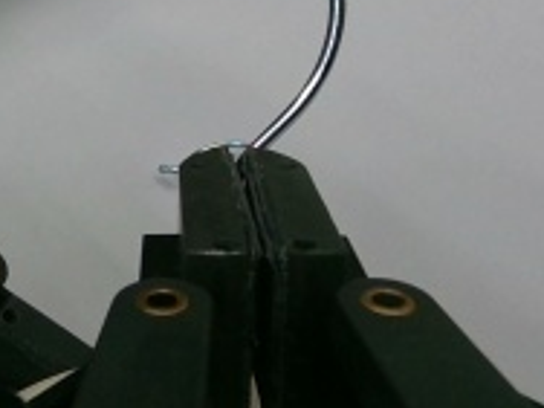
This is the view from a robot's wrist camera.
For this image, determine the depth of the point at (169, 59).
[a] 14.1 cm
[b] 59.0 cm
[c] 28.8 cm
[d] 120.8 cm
c

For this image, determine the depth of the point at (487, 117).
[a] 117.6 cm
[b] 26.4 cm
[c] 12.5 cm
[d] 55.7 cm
b

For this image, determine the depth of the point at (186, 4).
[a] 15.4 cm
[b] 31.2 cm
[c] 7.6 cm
b

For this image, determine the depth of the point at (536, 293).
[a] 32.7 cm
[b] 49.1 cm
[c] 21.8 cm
c

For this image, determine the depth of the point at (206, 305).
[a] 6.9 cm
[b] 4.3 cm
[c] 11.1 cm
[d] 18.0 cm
a

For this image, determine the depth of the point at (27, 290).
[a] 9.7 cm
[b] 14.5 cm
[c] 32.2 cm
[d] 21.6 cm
d

